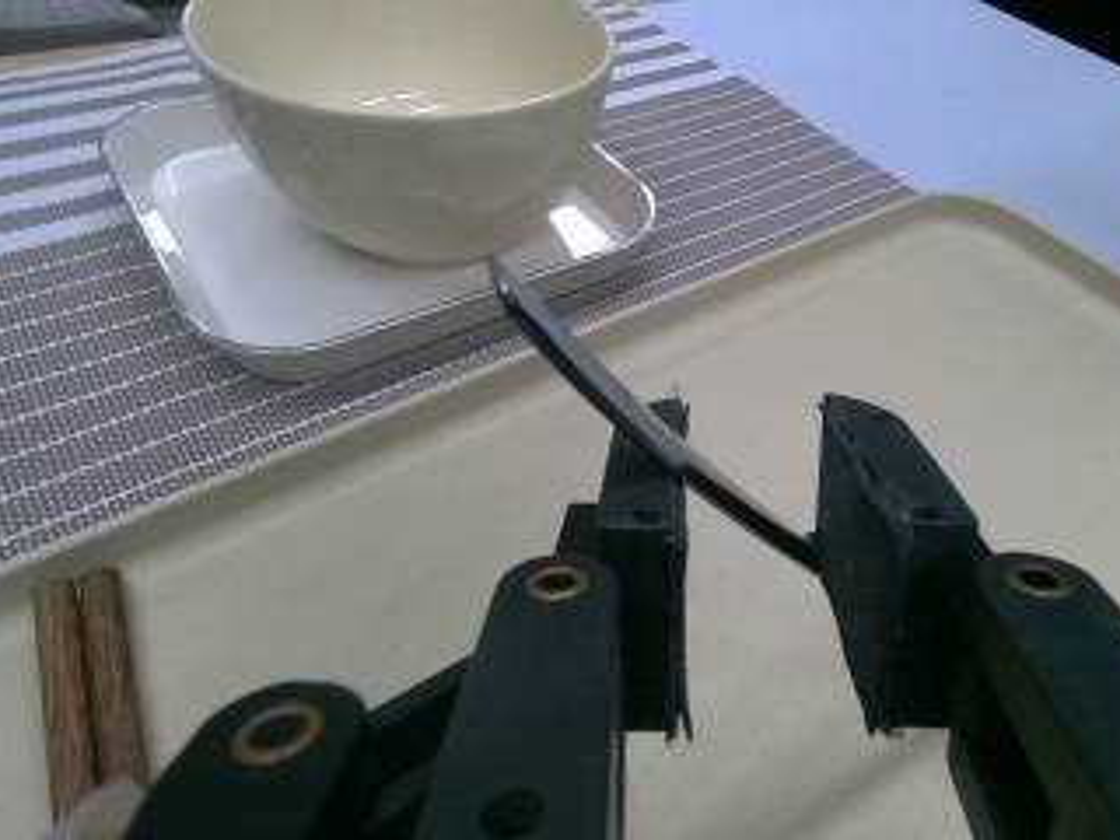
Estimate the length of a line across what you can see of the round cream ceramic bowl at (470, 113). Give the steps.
True size ≈ 9.7 cm
Edges: (232, 131), (593, 131)
Apparent size = 593 − 232 = 361 px
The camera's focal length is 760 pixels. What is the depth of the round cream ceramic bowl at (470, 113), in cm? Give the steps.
Depth = focal length × true size ÷ apparent size = 760 × 9.7 ÷ 361 = 20.4 cm
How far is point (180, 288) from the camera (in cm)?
20.9
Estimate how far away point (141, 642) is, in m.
0.156
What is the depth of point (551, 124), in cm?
21.0
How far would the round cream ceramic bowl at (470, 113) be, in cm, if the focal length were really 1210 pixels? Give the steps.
Depth = focal length × true size ÷ apparent size = 1210 × 9.7 ÷ 361 = 32.5 cm
